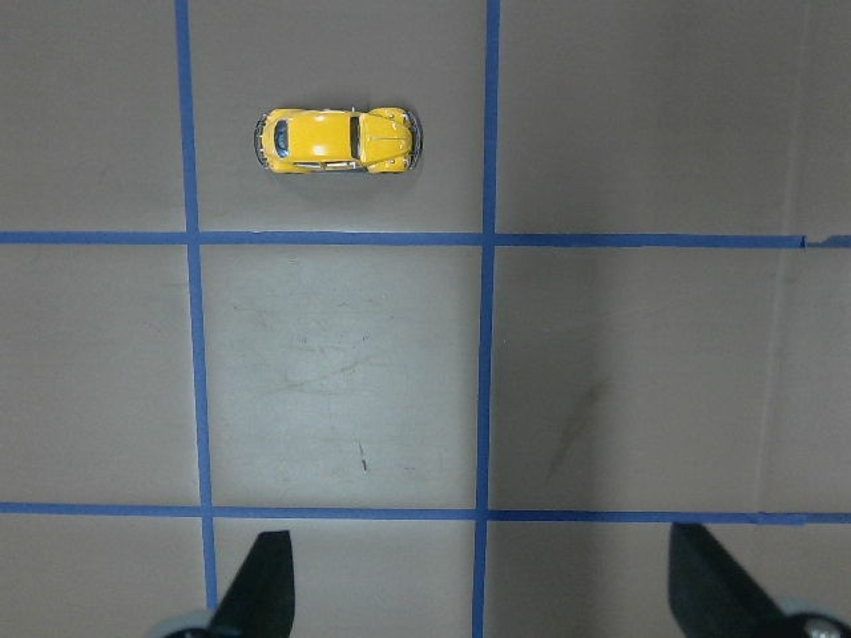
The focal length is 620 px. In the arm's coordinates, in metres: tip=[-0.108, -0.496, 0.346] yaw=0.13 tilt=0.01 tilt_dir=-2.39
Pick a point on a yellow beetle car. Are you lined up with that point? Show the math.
Yellow beetle car: at (297, 140)
Going straight down, the gripper lands at: (450, 339)
Error right in the picture ≈ -0.111 m
Error up in the picture ≈ 0.157 m
Picture right, in the arm's axes = (cos(yaw), sin(yaw)) = (cos(0.13), sin(0.13)) = (0.992, 0.130)
Picture up, in the arm's axes = (-sin(yaw), cos(yaw)) = (-0.130, 0.992)
Move = error right × picture right + error up × picture up = -0.111 × (0.992, 0.130) + 0.157 × (-0.130, 0.992) = (-0.131, 0.141) m
Goal = tip + move = (-0.108, -0.496) + (-0.131, 0.141) = (-0.239, -0.355) m
Length of the move = √((-0.131)² + 0.141²) = 0.192 m
Lined up (within 0.02 m)? 0.192 ≥ 0.02, so no
